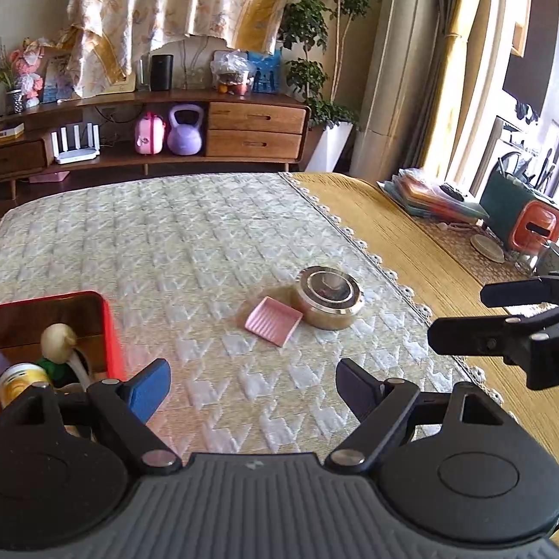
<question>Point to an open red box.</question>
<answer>column 85, row 310</answer>
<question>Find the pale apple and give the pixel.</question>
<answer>I can't tell, because I don't see any pale apple.</answer>
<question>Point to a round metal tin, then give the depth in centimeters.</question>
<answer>column 329, row 297, 32 centimetres</answer>
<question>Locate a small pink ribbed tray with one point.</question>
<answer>column 273, row 320</answer>
